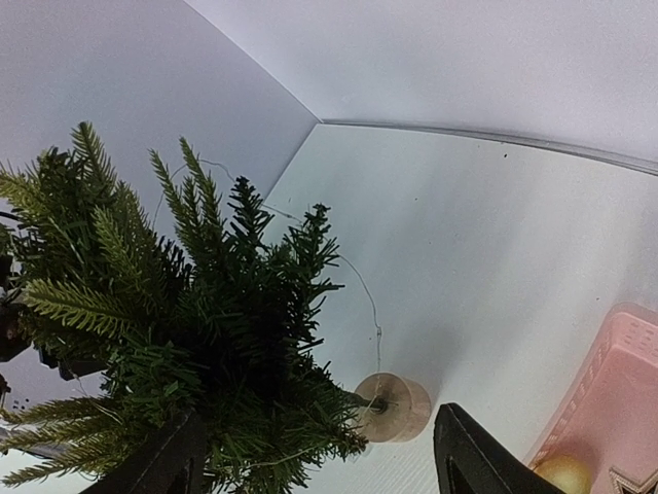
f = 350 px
- For a straight-on approach to the pink basket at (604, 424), what lateral and vertical repositioning does the gripper need first?
(A) 25.1 cm to the right / 14.8 cm down
(B) 25.1 cm to the left / 14.8 cm down
(C) 25.1 cm to the left / 14.8 cm up
(D) 25.1 cm to the right / 14.8 cm up
- (A) 25.1 cm to the right / 14.8 cm down
- How much lateral travel brings the tool tip in line with the gold ball?
(A) 19.5 cm to the left
(B) 19.5 cm to the right
- (B) 19.5 cm to the right
- Along the line the hand is pointing, how far ahead of the fingertips does the pink basket lie?
(A) 1.8 cm
(B) 11.3 cm
(C) 6.1 cm
(D) 3.3 cm
- (C) 6.1 cm
